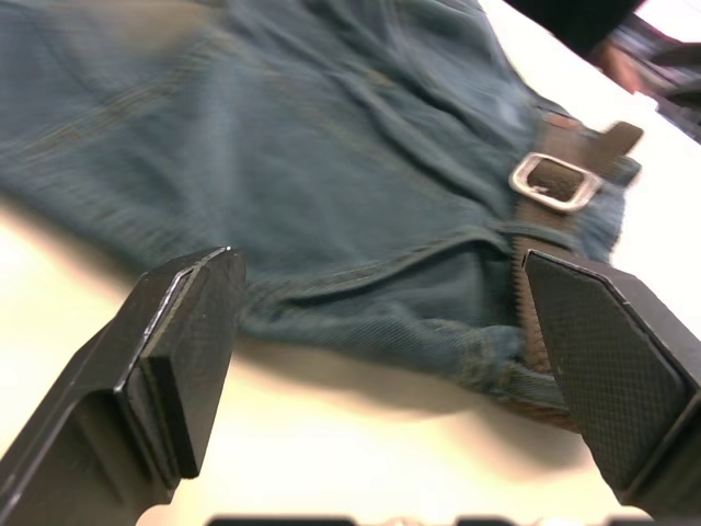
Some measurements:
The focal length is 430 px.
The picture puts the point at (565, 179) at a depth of 25 cm.
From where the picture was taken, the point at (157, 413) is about 6 cm away.
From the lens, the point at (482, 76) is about 39 cm away.
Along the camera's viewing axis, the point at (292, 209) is 18 cm out.
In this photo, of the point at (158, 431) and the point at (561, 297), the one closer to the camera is the point at (158, 431).
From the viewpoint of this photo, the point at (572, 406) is 8 cm away.
